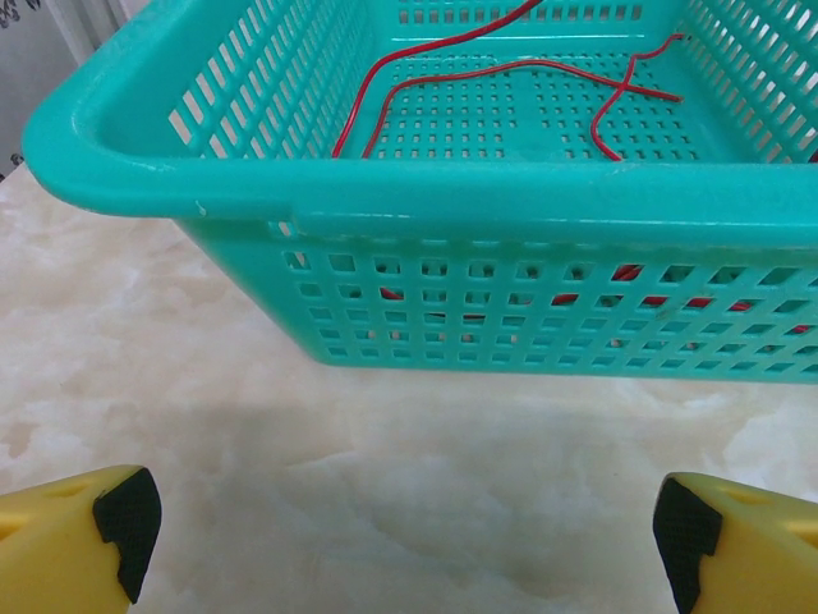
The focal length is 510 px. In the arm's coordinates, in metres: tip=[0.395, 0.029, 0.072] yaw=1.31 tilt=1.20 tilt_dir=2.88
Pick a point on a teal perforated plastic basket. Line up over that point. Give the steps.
Teal perforated plastic basket: pixel (447, 192)
Where the gripper would land: (407, 583)
Error right in the image ≈ 0.008 m
Error up in the image ≈ 0.028 m
Image right, in the arm's axes = (cos(yaw), sin(yaw)) = (cos(1.31), sin(1.31)) = (0.258, 0.966)
Image up, in the arm's axes = (-sin(yaw), cos(yaw)) = (-0.966, 0.258)
Move = error right × image right + error up × image up = 0.008 × (0.258, 0.966) + 0.028 × (-0.966, 0.258) = (-0.025, 0.015) m
Target = tip + move = (0.395, 0.029) + (-0.025, 0.015) = (0.370, 0.044) m
Length of the move = √((-0.025)² + 0.015²) = 0.029 m
Already lined up (within 0.02 m)? 0.029 ≥ 0.02, so no
